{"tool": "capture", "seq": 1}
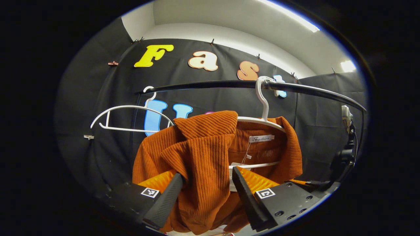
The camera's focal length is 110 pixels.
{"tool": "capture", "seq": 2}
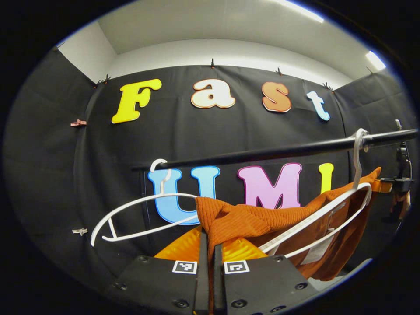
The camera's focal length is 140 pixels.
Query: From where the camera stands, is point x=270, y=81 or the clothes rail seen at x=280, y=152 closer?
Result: clothes rail seen at x=280, y=152
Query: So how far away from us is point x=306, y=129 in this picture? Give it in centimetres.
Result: 65.7
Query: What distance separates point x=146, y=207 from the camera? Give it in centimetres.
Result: 37.3
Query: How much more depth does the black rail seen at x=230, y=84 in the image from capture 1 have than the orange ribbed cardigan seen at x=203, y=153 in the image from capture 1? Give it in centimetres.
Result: 9.2
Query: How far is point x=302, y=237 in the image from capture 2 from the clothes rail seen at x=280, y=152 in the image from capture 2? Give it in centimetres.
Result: 15.4
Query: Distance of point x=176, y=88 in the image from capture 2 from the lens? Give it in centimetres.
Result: 69.2
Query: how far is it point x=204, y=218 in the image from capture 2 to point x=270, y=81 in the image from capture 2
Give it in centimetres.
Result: 95.8
